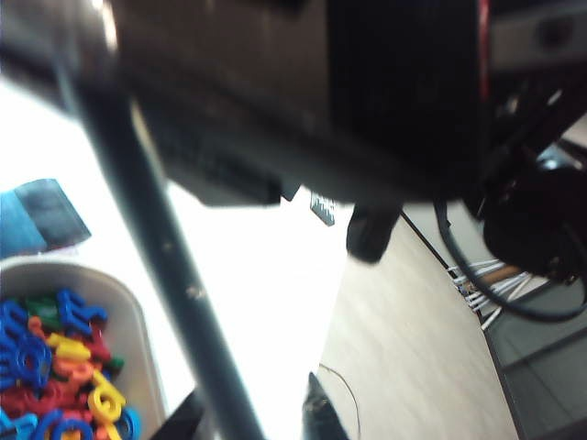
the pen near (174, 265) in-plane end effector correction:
Left: 1 centimeter / up: 4 centimeters.
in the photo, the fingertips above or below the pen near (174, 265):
Below.
